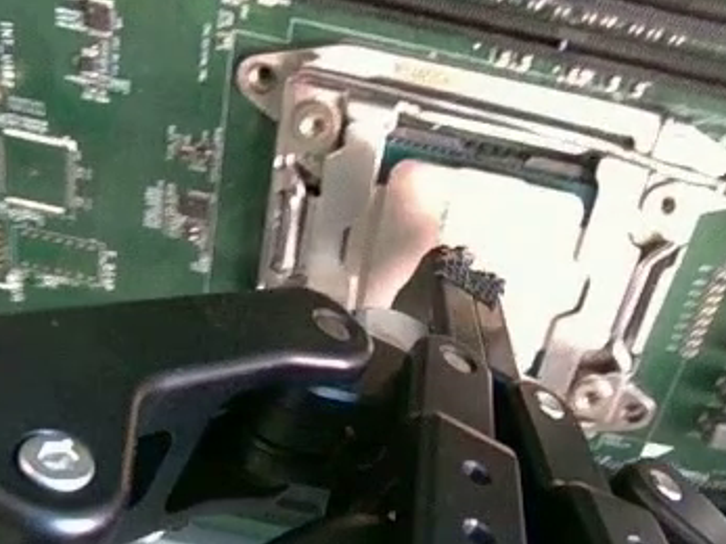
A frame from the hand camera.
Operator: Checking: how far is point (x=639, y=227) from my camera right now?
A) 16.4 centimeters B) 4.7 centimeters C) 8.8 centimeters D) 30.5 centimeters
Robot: A)
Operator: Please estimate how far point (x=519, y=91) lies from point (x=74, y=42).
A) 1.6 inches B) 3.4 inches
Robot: B)
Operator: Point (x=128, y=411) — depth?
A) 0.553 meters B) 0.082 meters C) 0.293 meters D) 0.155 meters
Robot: B)
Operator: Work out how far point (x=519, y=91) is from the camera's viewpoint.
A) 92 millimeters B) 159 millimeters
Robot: B)
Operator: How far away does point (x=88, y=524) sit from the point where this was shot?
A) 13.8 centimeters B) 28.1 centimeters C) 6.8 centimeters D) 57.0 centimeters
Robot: C)
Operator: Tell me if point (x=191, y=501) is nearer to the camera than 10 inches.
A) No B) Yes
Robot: B)
